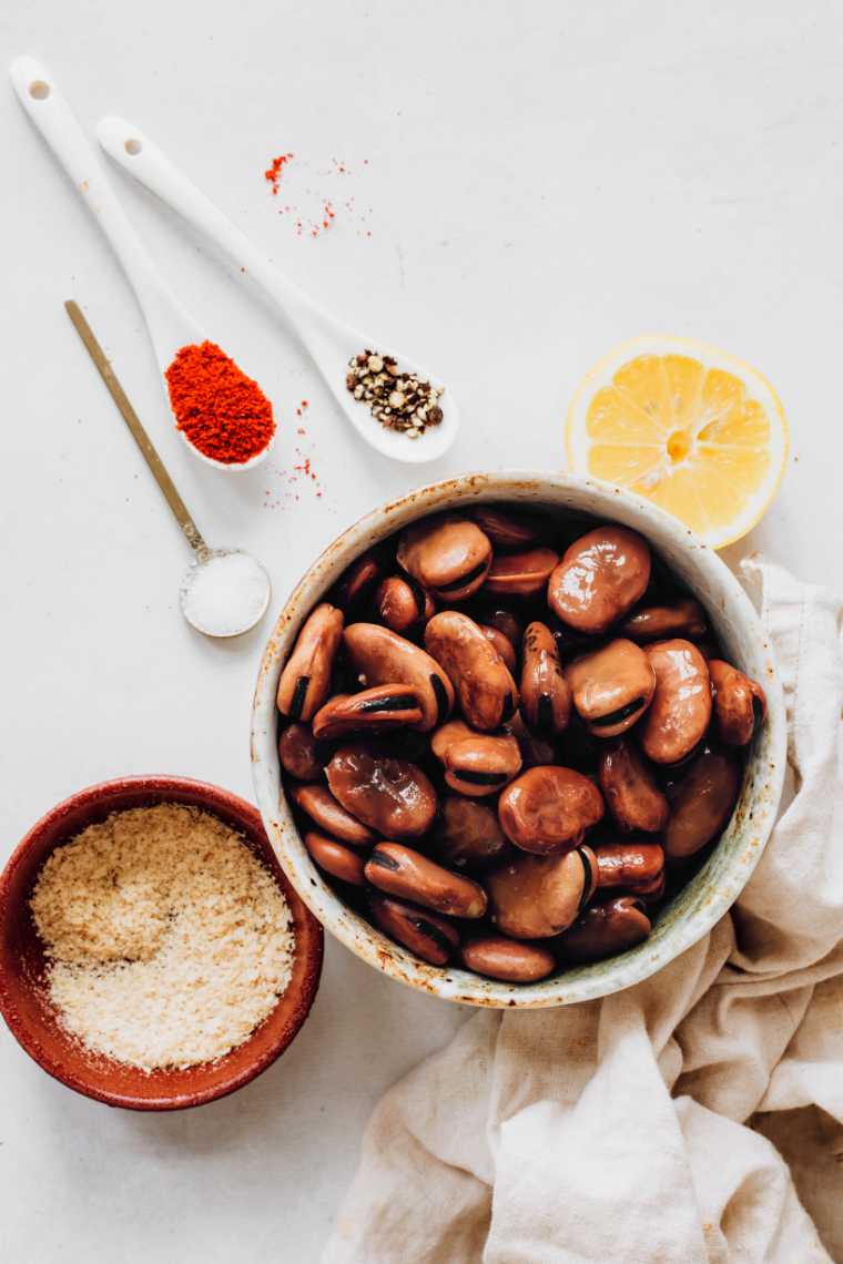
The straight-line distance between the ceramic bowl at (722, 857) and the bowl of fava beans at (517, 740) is 2.4in.
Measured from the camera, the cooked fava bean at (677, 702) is 17.4in away.
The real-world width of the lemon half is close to 2.5in.
